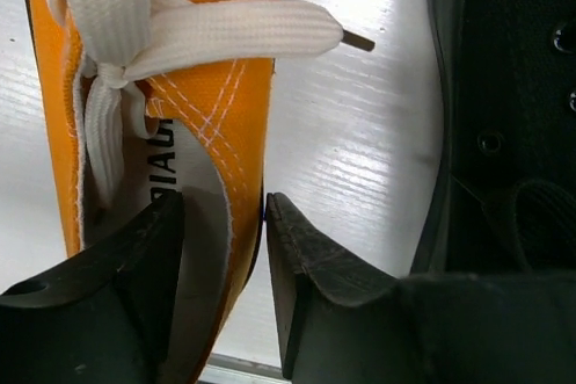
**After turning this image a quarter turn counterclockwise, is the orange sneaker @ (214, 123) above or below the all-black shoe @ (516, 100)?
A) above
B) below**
B) below

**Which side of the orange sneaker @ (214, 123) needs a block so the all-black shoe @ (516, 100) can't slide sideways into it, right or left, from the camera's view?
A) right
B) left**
A) right

